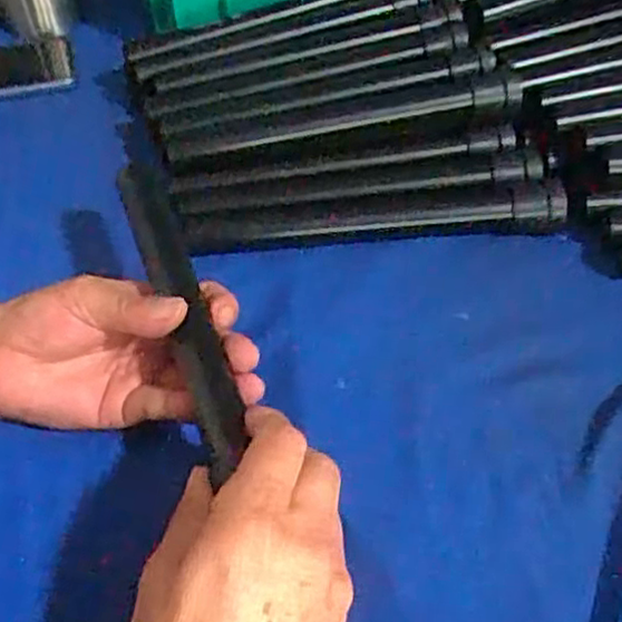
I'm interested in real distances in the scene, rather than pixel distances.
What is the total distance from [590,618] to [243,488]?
18.0 cm

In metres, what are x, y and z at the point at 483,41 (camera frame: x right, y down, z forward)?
(0.127, -0.200, 0.588)

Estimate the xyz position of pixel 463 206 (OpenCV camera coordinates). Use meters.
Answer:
(0.099, -0.069, 0.520)

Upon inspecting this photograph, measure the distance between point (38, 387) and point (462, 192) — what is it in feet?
0.98

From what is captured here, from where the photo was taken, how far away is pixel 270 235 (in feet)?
1.66

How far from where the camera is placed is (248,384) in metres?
0.37

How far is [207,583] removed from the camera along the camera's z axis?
26.4 centimetres

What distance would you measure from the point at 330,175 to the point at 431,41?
5.74 inches

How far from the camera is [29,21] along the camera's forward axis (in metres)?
0.68

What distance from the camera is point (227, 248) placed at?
1.648 ft

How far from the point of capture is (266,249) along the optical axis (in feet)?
1.65

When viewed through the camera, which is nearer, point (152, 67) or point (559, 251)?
point (559, 251)

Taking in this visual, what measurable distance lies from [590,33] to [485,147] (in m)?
0.15

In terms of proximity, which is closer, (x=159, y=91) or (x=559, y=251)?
(x=559, y=251)

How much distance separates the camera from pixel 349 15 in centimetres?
62.5

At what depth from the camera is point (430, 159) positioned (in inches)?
21.17

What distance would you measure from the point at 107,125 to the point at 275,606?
1.428ft

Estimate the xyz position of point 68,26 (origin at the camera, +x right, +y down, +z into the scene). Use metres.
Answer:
(-0.213, -0.249, 0.679)

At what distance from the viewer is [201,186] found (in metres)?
0.53

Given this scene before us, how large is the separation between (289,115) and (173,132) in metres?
0.08
